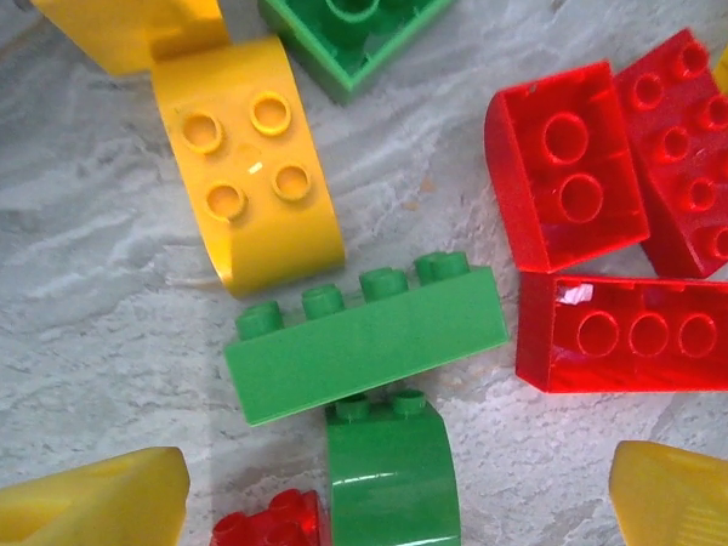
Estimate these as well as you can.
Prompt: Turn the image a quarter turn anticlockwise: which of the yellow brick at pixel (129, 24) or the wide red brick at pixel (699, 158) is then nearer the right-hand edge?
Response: the wide red brick

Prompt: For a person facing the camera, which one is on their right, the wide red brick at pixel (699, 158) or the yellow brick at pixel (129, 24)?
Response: the yellow brick

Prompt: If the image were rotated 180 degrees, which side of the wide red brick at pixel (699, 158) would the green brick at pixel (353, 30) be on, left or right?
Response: right

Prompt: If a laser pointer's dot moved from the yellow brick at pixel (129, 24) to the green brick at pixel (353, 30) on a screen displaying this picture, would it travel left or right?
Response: right

